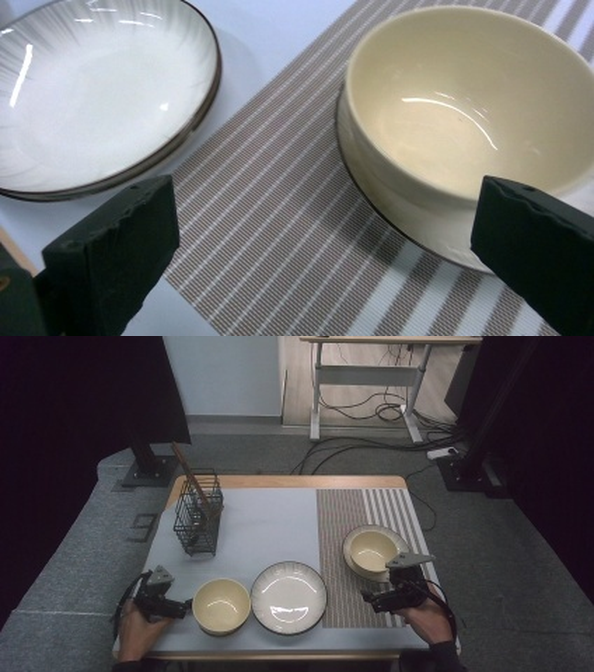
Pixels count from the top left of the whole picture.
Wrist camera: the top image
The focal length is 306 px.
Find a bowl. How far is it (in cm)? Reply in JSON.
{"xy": [462, 105], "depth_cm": 20.7}
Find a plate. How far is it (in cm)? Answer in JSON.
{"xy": [98, 90], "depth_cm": 23.6}
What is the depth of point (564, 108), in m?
0.157
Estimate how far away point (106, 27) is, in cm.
25.4
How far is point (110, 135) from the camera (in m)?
0.217
